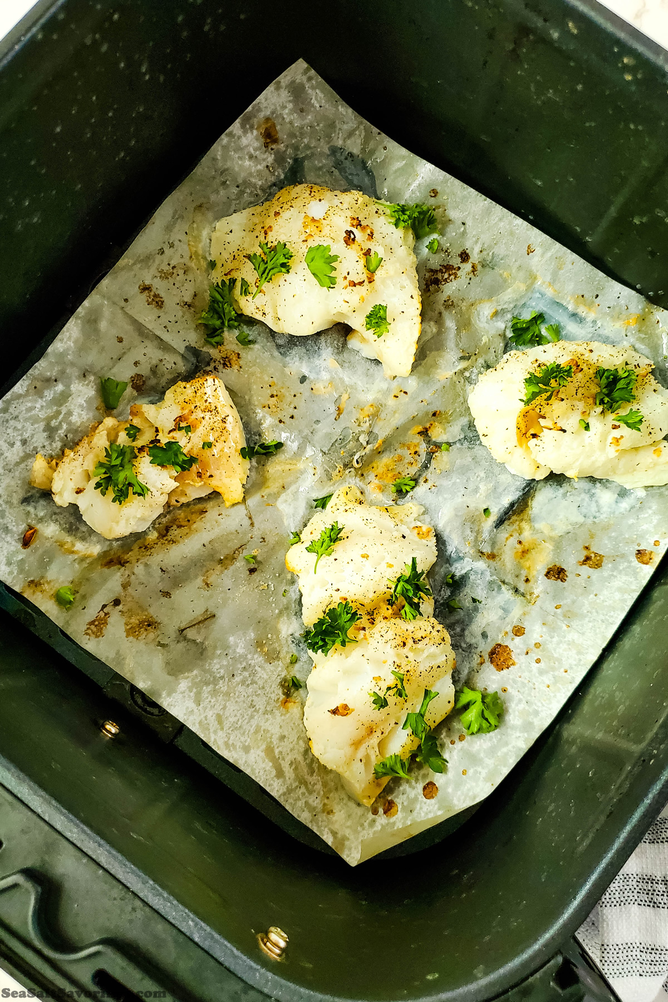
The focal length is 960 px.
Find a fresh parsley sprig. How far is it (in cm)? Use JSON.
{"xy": [219, 312], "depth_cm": 37.0}
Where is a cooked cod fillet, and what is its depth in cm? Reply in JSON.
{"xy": [160, 481], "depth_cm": 35.6}
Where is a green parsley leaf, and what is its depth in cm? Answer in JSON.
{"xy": [118, 473], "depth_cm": 35.1}
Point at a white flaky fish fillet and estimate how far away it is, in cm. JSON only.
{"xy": [373, 637], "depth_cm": 34.9}
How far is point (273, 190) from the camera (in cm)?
37.9
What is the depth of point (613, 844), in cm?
30.1
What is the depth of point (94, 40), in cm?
31.1
